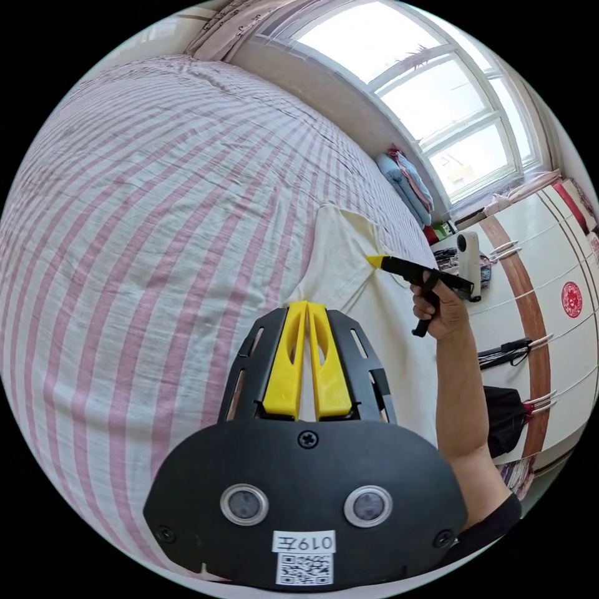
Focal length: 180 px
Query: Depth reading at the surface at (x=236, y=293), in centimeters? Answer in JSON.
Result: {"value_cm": 21.3}
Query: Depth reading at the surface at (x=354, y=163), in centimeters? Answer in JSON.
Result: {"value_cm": 79.0}
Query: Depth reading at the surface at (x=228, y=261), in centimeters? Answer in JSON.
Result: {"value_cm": 21.9}
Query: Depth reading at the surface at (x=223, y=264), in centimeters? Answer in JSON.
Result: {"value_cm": 21.2}
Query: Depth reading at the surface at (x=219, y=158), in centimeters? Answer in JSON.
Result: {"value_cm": 25.8}
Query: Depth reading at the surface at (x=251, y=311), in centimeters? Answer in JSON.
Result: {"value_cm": 22.0}
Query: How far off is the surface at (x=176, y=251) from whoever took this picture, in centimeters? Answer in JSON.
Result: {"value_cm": 17.5}
